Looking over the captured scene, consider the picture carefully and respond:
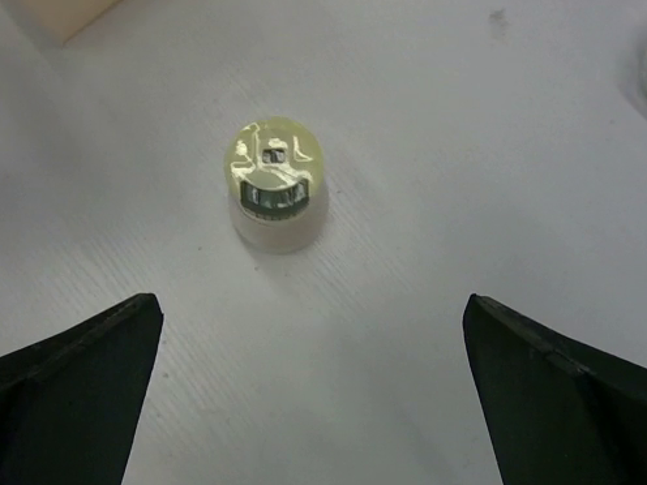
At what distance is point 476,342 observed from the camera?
0.454ft

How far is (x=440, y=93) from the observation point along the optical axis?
35.6 cm

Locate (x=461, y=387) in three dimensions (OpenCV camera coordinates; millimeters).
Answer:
(88, 93, 334)

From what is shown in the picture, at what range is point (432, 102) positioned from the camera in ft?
1.165

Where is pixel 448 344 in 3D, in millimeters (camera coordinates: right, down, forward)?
(81, 66, 337)

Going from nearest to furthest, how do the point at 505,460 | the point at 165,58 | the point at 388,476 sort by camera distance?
the point at 505,460 < the point at 388,476 < the point at 165,58

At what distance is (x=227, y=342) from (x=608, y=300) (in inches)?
10.00

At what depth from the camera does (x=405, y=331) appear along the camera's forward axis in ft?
1.102

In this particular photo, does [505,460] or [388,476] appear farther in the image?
[388,476]

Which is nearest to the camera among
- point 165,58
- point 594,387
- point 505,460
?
point 594,387

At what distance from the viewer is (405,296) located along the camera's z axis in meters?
0.338

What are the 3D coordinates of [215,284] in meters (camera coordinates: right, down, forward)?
(-0.070, 0.027, 0.331)

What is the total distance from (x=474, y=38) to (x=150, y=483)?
36.6cm

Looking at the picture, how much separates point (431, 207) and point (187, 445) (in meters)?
0.218

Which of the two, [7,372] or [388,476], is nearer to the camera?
[7,372]

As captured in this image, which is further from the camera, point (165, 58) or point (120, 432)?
point (165, 58)

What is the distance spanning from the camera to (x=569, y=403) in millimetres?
88

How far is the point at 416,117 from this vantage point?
0.353m

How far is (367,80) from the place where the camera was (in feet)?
1.161

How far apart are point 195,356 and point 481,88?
0.871 feet

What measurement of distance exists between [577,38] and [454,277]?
19.6 cm

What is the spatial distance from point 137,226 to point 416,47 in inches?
8.94

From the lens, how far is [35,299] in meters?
0.322
